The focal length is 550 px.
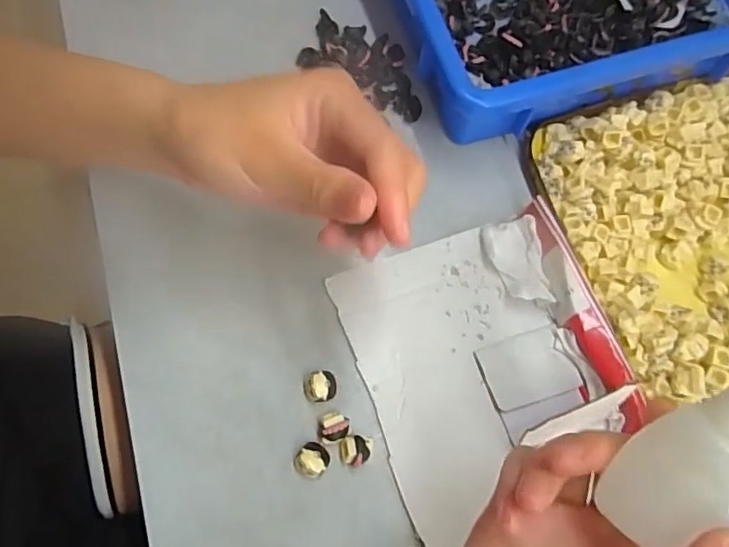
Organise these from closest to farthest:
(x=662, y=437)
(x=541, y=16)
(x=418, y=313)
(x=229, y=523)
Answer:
(x=662, y=437), (x=229, y=523), (x=418, y=313), (x=541, y=16)

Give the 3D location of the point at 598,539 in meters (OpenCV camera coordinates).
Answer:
(0.087, 0.099, 0.203)

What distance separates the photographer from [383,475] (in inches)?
11.28

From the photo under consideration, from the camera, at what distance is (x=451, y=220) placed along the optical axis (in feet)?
1.101

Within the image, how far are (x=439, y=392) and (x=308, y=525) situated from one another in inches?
3.80

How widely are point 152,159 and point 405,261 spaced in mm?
148

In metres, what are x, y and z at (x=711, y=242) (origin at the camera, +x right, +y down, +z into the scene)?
(0.212, -0.019, 0.331)

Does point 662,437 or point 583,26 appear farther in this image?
point 583,26

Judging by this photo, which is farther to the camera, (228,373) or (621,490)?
(228,373)

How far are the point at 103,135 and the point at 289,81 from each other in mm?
105

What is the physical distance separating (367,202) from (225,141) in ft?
0.230

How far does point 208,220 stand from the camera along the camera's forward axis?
1.063 ft

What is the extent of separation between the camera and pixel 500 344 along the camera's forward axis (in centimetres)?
31.0

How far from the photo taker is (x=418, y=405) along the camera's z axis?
0.300m

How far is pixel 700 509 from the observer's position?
16.7 cm

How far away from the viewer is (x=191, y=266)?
0.319m

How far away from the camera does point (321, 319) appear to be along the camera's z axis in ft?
1.028

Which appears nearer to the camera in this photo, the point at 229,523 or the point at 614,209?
the point at 229,523

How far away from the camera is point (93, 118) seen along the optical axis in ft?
0.872

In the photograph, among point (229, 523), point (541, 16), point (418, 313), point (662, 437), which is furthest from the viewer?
point (541, 16)

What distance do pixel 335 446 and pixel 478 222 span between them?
0.513 feet

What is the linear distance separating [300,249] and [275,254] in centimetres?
1.5

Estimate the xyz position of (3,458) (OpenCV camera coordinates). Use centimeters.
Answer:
(-22.4, 11.5, 34.3)
